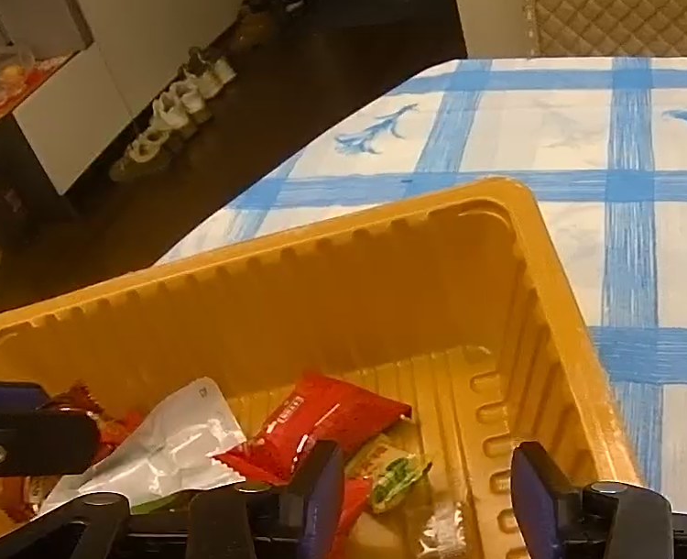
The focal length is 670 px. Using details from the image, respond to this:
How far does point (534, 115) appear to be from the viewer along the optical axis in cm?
41.2

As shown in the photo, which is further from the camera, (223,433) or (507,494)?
(223,433)

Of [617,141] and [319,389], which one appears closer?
[319,389]

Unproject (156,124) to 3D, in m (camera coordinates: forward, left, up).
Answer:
(2.168, 0.625, 0.508)

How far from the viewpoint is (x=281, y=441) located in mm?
247

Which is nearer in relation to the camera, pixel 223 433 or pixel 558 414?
pixel 558 414

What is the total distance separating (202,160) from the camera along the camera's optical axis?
207.4 cm

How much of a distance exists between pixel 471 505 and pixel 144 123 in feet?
7.357

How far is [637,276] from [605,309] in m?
0.025

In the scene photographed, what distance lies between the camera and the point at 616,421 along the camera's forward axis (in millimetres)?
177

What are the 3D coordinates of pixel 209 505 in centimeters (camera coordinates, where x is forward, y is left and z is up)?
(9.0, 1.9, -3.1)

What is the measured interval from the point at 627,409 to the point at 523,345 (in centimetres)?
5.5

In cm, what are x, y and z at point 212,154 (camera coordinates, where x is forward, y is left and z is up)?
(208.1, 41.2, 38.5)

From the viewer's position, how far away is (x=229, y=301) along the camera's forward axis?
11.40 inches

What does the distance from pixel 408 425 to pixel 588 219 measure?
5.70 inches

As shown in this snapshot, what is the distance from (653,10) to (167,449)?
3.159 ft

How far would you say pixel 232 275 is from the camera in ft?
0.933

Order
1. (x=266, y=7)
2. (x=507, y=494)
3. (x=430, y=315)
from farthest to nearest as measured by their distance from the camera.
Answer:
1. (x=266, y=7)
2. (x=430, y=315)
3. (x=507, y=494)

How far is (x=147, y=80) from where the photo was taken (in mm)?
2234

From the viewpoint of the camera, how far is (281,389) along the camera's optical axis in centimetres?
30.9

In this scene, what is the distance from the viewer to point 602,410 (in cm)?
18.1

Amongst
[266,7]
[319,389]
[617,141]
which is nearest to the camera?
[319,389]

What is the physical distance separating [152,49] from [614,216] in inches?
87.10
